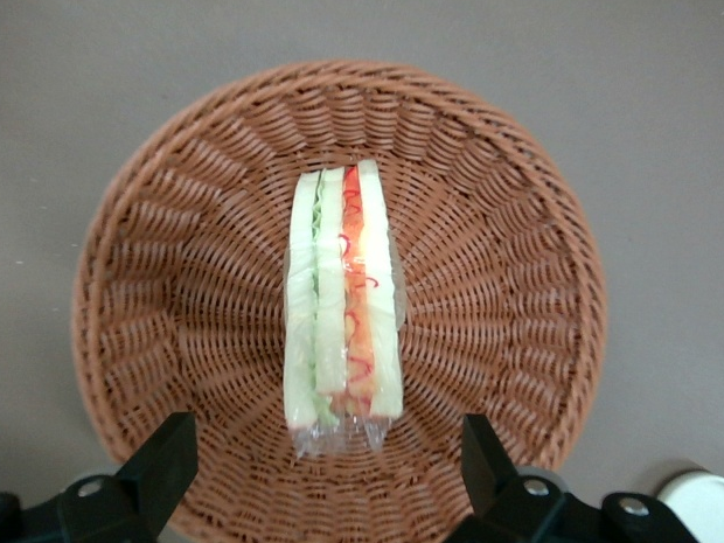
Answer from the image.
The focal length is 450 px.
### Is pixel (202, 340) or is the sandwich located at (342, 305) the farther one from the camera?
Pixel (202, 340).

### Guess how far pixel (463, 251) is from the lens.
286 millimetres.

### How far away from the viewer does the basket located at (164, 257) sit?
271 millimetres.

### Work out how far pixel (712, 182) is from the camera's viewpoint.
309 millimetres.

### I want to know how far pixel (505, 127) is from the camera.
240 millimetres.

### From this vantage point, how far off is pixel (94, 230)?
237 millimetres.

